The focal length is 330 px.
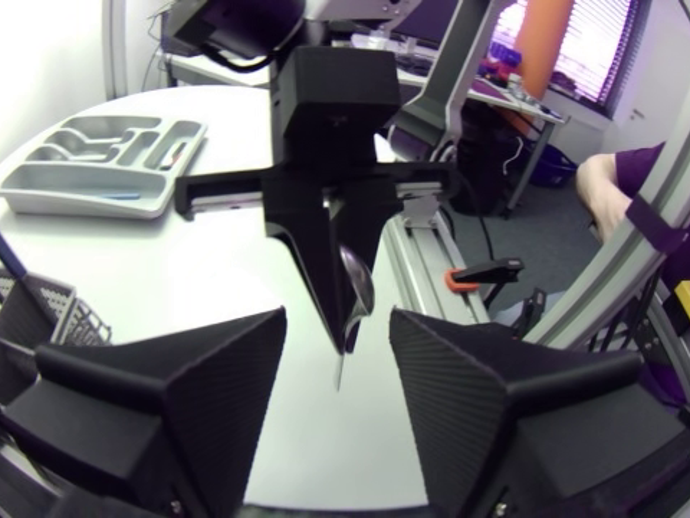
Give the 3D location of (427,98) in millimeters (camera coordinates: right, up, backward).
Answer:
(104, 197, -359)

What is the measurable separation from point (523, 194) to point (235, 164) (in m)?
2.35

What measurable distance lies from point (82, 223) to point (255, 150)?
0.34 m

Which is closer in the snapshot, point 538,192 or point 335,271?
point 335,271

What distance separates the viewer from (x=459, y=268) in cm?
38.8

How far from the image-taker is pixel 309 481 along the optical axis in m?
0.23

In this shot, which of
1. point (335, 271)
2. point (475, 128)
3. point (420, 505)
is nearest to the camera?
point (335, 271)

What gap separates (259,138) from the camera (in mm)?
599

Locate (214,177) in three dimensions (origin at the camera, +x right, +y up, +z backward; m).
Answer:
(-0.066, 0.041, -0.152)

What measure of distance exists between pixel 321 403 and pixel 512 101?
1.68 m

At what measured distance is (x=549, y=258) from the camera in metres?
1.74

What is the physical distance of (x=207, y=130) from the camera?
23.51 inches

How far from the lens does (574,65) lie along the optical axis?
2162 millimetres

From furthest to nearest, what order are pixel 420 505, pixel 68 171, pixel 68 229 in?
1. pixel 68 171
2. pixel 68 229
3. pixel 420 505

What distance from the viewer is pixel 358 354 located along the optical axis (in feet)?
1.07

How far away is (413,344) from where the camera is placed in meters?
0.09

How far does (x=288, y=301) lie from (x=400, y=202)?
0.22 metres

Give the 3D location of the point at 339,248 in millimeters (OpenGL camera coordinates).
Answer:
(-2, 5, -159)

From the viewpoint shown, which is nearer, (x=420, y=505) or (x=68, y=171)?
(x=420, y=505)

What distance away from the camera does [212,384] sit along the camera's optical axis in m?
0.06

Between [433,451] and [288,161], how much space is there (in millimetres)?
133

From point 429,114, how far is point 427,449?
1.191ft

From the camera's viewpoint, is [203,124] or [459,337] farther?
[203,124]
